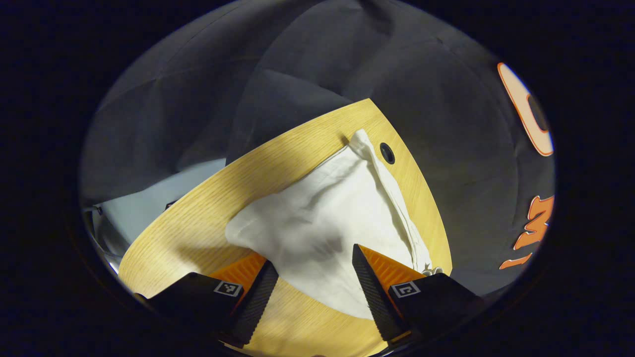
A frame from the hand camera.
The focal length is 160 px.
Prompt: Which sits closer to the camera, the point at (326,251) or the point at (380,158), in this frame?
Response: The point at (326,251) is closer.

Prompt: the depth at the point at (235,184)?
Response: Approximately 13.9 centimeters.

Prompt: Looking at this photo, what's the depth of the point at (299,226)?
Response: Its depth is about 14.5 centimeters.

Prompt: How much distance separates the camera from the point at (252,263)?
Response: Roughly 10.5 centimeters from the viewpoint.

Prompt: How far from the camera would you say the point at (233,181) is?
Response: That's 13.9 centimeters.

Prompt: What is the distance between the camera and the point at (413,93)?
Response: Somewhere near 25.8 centimeters.

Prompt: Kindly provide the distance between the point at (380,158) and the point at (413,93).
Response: Approximately 20.2 centimeters.

